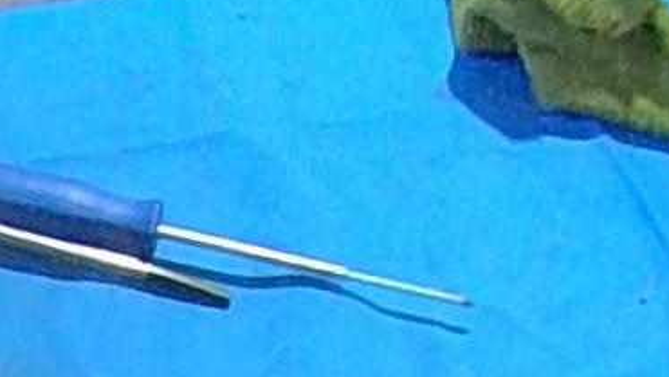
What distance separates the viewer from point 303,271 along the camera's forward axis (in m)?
0.383

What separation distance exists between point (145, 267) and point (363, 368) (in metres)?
0.077

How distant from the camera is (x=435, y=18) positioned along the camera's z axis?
0.486 meters

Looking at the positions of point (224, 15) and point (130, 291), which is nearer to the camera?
point (130, 291)

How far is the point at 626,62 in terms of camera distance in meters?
0.456

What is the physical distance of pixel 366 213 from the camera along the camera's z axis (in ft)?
1.340

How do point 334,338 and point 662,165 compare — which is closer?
point 334,338

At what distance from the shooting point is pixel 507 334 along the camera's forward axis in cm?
39.1

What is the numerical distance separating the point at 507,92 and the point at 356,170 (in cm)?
8.0

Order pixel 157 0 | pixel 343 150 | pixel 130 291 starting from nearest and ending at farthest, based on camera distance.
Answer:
pixel 130 291 → pixel 343 150 → pixel 157 0

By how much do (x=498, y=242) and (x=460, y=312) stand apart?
0.121ft

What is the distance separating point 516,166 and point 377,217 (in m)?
0.065

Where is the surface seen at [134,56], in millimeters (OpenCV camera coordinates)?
(-76, -50, 435)

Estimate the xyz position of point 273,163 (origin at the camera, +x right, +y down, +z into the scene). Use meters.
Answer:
(-0.022, -0.009, 0.416)

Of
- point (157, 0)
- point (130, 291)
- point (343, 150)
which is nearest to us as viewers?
point (130, 291)

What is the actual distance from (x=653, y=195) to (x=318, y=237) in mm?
134

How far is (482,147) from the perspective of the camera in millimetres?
445

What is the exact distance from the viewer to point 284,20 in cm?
47.4

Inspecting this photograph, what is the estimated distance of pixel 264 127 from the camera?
42.5cm

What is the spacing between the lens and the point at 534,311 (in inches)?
15.71

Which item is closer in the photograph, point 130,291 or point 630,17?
point 130,291

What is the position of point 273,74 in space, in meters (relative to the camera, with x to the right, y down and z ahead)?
(-0.024, -0.044, 0.446)

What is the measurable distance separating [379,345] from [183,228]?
0.074 metres
